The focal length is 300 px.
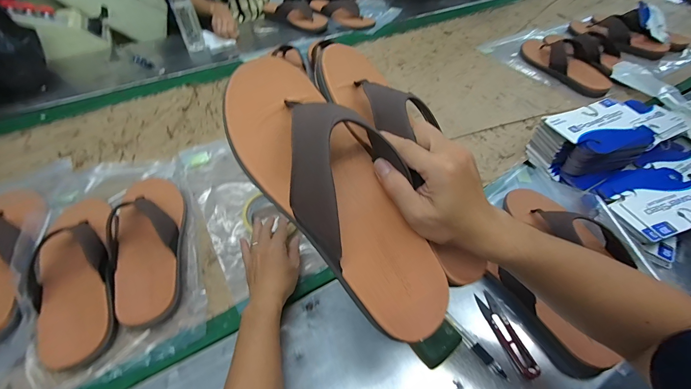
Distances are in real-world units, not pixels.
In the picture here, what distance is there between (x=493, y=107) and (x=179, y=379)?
2.837 ft

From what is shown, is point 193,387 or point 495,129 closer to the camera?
point 193,387

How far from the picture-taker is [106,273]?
44.8 cm

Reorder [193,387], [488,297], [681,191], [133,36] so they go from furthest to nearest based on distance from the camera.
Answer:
[133,36], [681,191], [488,297], [193,387]

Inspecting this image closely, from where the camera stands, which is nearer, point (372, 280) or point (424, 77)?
point (372, 280)

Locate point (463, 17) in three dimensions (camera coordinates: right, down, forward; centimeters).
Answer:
(46.4, -69.6, 118.6)

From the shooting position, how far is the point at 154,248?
48.0cm

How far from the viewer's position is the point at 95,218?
0.537 metres

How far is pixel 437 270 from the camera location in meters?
0.279

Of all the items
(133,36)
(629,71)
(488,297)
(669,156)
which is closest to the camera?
(488,297)

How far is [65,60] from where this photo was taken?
923 mm

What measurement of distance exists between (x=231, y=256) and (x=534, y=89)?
2.947ft

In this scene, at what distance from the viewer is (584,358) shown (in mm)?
385

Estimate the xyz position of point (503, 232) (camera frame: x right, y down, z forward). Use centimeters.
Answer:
(14.1, 3.4, 26.9)

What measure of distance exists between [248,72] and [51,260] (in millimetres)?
443

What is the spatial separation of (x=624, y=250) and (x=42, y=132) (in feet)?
3.932

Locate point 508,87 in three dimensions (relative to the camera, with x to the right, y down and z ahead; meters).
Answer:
(0.463, -0.305, 0.855)

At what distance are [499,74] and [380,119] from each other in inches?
32.50

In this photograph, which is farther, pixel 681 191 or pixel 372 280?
pixel 681 191

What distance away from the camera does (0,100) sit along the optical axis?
790mm

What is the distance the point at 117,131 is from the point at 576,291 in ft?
2.999

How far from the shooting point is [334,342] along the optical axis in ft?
1.374

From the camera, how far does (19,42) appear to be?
0.806 meters
